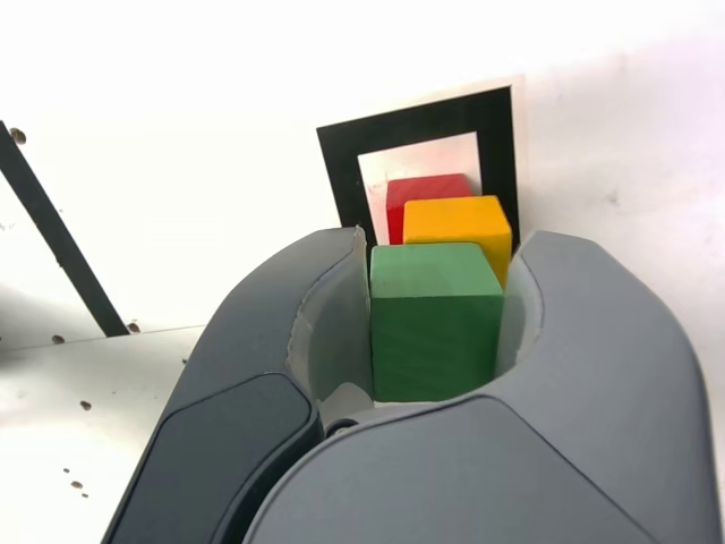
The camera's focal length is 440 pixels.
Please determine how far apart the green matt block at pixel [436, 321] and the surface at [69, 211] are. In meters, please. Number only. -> 0.250
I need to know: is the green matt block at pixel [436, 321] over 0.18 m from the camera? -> No
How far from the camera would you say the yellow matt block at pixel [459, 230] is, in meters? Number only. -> 0.168
